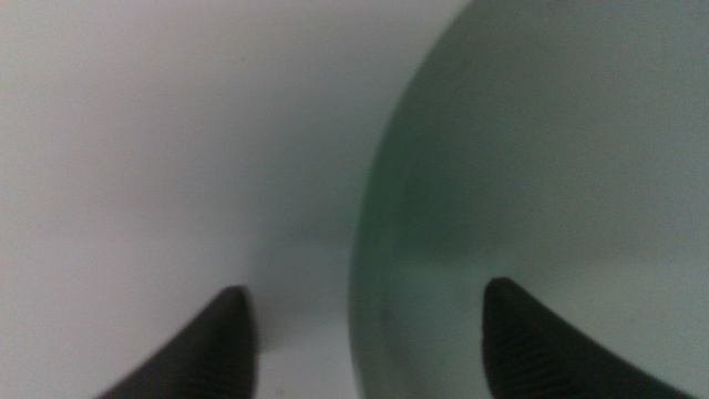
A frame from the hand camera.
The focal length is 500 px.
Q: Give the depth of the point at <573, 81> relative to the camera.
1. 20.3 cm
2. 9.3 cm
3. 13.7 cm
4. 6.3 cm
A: 3
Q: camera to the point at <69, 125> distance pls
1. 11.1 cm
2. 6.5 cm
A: 1
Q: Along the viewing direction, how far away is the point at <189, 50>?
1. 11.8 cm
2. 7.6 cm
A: 1
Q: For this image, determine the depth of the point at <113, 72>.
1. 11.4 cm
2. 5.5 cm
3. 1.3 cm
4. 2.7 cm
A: 1
